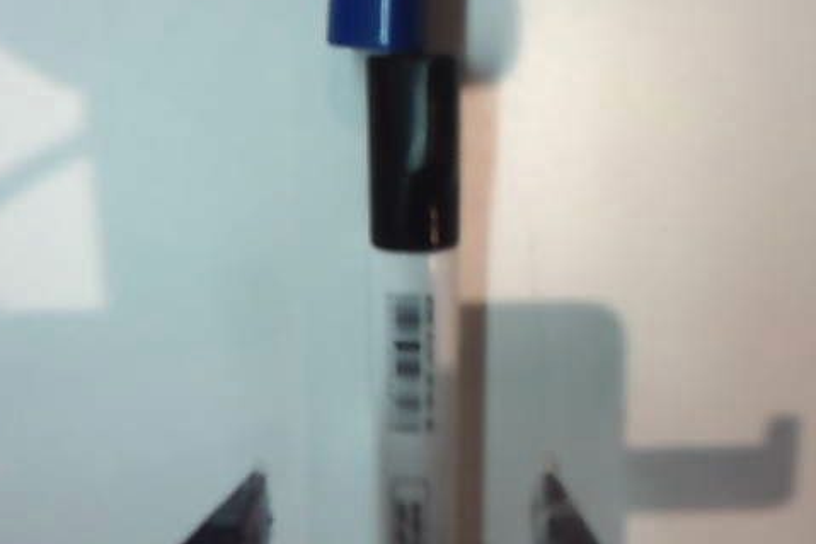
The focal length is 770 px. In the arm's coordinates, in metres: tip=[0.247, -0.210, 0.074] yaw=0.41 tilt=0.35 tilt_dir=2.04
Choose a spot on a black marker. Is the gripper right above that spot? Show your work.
Black marker: at (409, 430)
Going straight down, the gripper lands at: (425, 391)
Offset right in the picture ~ -0.003 m
Offset up in the picture ~ -0.006 m
Picture right, in the arm's axes = (cos(yaw), sin(yaw)) = (cos(0.41), sin(0.41)) = (0.917, 0.399)
Picture up, in the arm's axes = (-sin(yaw), cos(yaw)) = (-0.399, 0.917)
Move = offset right * picture right + offset up * picture up = -0.003 * (0.917, 0.399) + (-0.006) * (-0.399, 0.917) = (0.000, -0.007) m
Goal = tip + move = (0.247, -0.210) + (0.000, -0.007) = (0.247, -0.217) m
Length of the move = sqrt(0.000**2 + (-0.007)**2) = 0.007 m
Lined up (within 0.02 m)? 0.007 < 0.02, so yes
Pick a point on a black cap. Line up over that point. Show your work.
Black cap: at (413, 154)
Going straight down, the gripper lands at: (425, 391)
Offset right in the picture ~ -0.003 m
Offset up in the picture ~ 0.040 m
Picture right, in the arm's axes = (cos(yaw), sin(yaw)) = (cos(0.41), sin(0.41)) = (0.917, 0.399)
Picture up, in the arm's axes = (-sin(yaw), cos(yaw)) = (-0.399, 0.917)
Move = offset right * picture right + offset up * picture up = -0.003 * (0.917, 0.399) + 0.040 * (-0.399, 0.917) = (-0.019, 0.035) m
Goal = tip + move = (0.247, -0.210) + (-0.019, 0.035) = (0.228, -0.175) m
Length of the move = sqrt((-0.019)**2 + 0.035**2) = 0.040 m
Lined up before moving (within 0.02 m)? 0.040 >= 0.02, so no
